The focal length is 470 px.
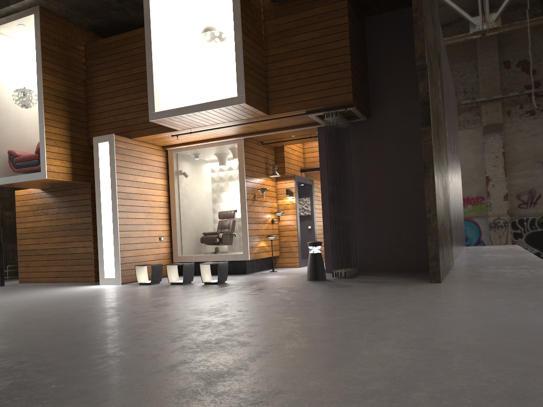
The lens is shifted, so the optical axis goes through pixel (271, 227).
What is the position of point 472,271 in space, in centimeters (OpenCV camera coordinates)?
(360, 80, 839)

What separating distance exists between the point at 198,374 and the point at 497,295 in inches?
157

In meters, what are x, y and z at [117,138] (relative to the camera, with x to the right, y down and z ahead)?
(-3.17, -1.82, 9.68)

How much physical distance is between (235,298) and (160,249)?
15.9 ft

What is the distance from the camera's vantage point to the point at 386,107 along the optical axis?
9201mm

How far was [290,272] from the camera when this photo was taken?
406 inches

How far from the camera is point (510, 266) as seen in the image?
351 inches

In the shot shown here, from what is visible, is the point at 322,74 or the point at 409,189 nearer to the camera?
the point at 322,74

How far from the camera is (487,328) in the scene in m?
3.75

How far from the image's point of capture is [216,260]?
1063 centimetres

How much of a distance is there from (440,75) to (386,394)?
28.6 ft

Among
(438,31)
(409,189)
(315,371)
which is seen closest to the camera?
(315,371)

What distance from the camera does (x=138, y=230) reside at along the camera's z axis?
10.1 metres

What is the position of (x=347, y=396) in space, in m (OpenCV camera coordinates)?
(0.38, 0.85, 2.36)

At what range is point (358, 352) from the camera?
321 cm

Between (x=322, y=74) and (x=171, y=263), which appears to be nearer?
(x=322, y=74)

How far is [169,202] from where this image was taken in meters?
11.2

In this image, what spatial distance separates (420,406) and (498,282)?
16.9 ft

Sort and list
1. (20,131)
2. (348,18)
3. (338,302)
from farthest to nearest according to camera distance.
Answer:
(20,131), (348,18), (338,302)

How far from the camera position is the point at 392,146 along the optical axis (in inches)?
360

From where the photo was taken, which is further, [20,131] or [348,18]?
[20,131]

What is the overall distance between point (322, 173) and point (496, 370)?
24.1 ft

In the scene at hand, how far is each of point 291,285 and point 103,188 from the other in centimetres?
468
